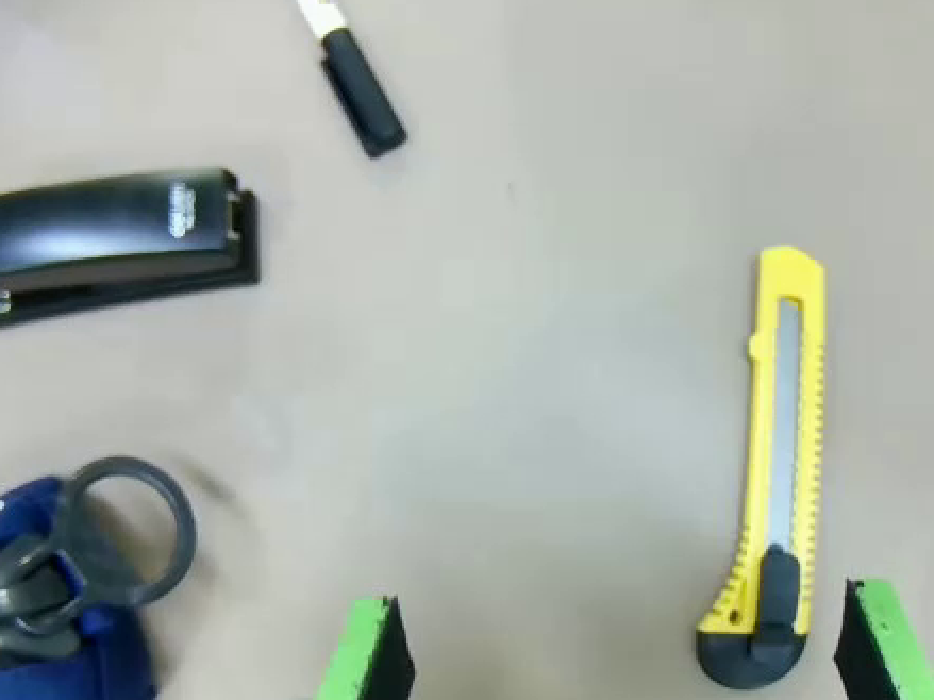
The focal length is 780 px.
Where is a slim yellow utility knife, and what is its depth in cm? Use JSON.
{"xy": [779, 447], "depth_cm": 25.2}
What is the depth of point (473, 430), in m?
0.246
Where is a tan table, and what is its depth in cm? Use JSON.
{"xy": [537, 311], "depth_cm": 25.2}
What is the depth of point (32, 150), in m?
0.234
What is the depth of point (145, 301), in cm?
23.6
